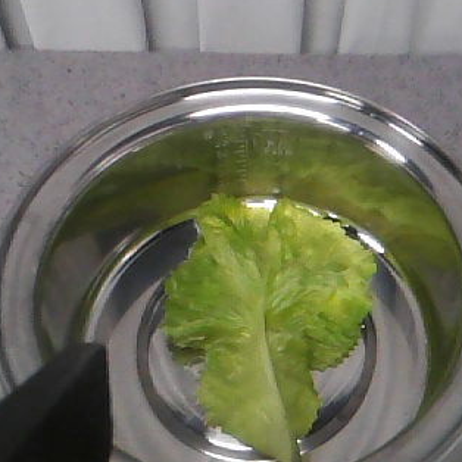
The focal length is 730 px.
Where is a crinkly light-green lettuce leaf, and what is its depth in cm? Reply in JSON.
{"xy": [268, 299], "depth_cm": 38.6}
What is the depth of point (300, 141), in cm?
41.6
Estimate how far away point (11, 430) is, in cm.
8.6
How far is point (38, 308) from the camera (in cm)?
32.9
